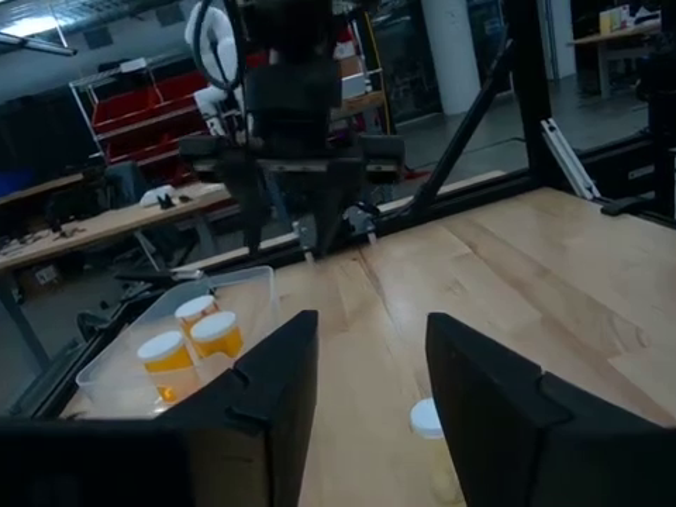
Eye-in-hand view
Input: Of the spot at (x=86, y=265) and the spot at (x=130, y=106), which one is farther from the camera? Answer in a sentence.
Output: The spot at (x=86, y=265) is the more distant one.
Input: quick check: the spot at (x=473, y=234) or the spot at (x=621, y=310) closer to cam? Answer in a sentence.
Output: The closer one is the spot at (x=621, y=310).
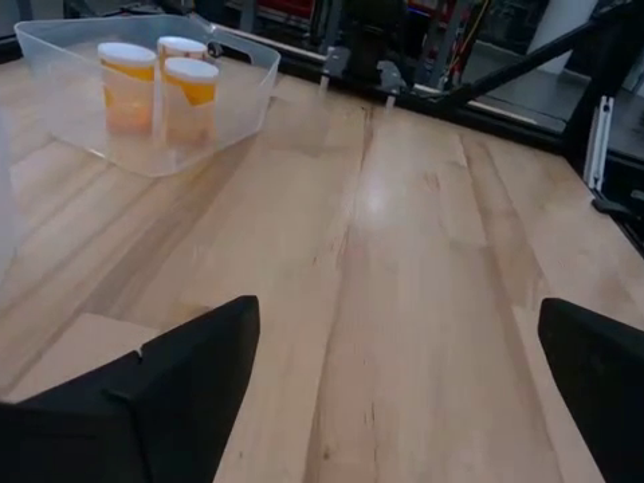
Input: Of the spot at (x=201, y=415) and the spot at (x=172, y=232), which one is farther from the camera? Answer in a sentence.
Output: The spot at (x=172, y=232) is the more distant one.
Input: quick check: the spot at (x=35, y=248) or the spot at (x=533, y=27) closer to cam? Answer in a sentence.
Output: The closer one is the spot at (x=35, y=248).
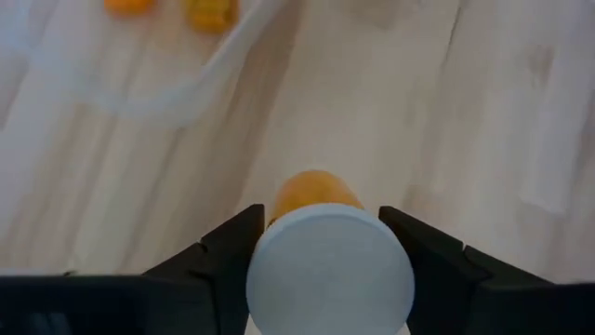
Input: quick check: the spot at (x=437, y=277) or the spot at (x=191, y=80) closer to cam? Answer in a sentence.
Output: The closer one is the spot at (x=437, y=277).
